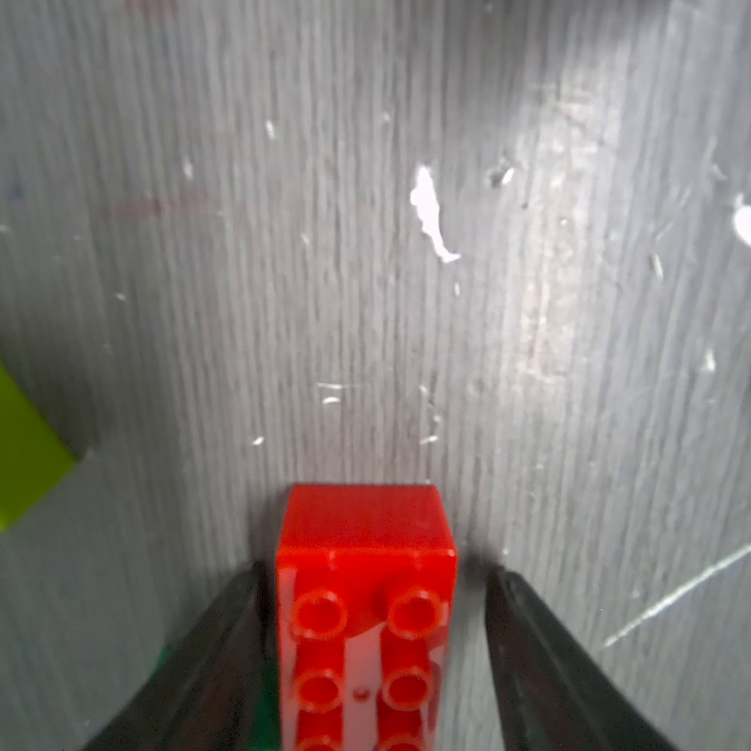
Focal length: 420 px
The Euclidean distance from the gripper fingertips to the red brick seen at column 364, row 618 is 24mm.
